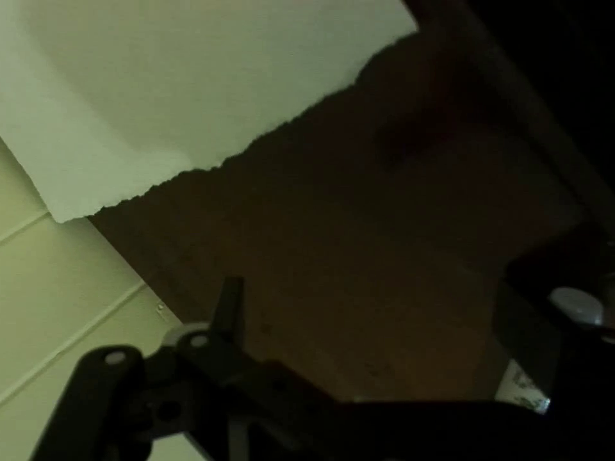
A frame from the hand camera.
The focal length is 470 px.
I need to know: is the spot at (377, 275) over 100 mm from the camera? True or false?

True.

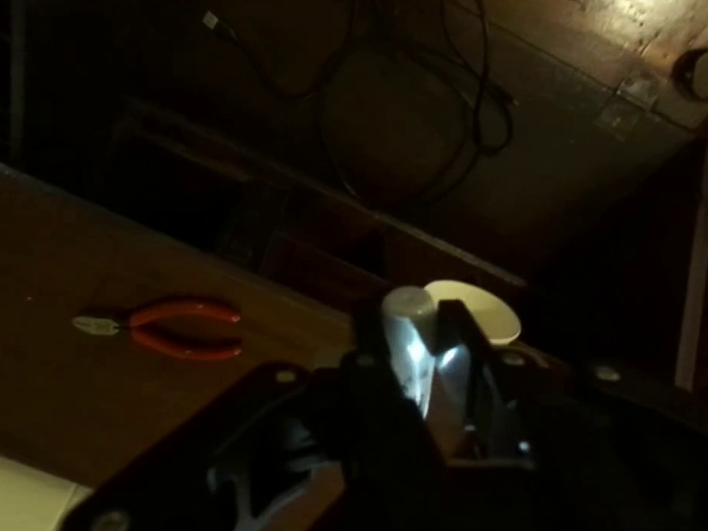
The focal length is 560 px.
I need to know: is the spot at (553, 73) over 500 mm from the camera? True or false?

True.

